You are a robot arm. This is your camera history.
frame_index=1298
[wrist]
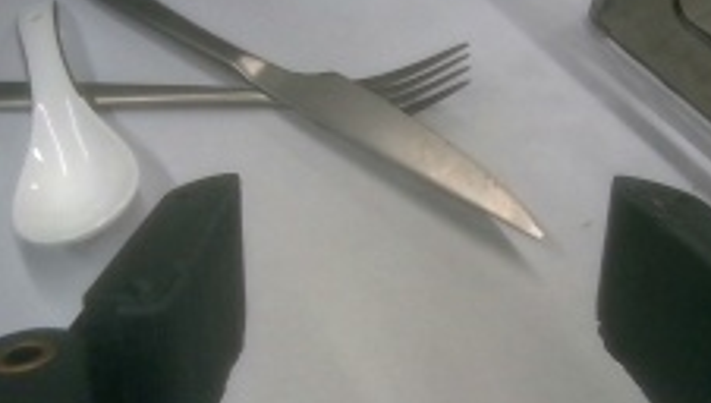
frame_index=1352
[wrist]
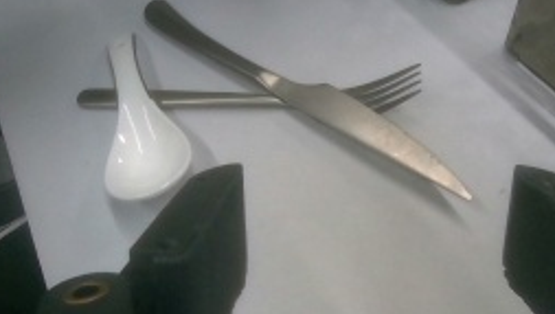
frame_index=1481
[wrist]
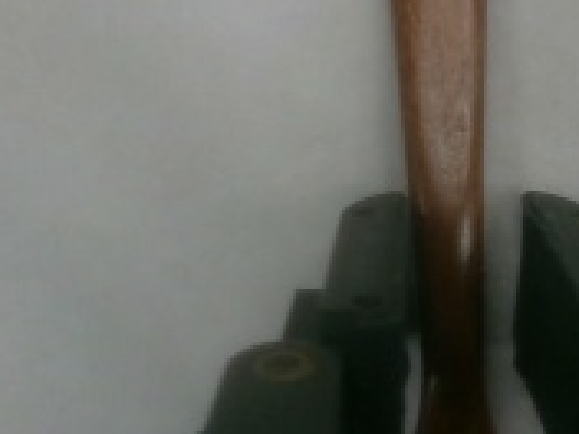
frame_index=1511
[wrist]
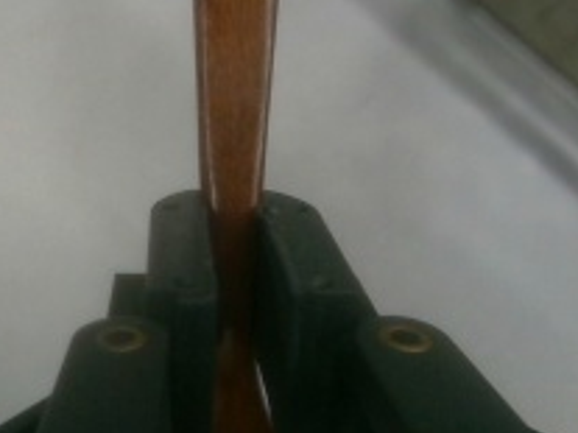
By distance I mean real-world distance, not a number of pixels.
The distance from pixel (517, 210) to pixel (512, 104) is 29 mm.
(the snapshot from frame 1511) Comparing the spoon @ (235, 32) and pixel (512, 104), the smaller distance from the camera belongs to the spoon @ (235, 32).
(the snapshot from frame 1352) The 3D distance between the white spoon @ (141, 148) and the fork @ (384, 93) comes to 127 mm.
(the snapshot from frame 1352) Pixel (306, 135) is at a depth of 248 mm.
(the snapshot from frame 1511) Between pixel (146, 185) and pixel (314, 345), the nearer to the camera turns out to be pixel (314, 345).
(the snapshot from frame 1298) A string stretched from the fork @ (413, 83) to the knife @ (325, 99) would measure 33 mm.
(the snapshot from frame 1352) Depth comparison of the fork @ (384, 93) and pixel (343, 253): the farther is the fork @ (384, 93).
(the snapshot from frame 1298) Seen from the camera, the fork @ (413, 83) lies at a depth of 249 mm.
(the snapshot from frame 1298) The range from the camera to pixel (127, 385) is 68 mm.
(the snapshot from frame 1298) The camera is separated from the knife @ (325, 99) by 246 mm.
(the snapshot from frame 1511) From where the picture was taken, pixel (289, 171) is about 166 mm away.
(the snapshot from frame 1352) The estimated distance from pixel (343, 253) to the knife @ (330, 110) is 75 mm.
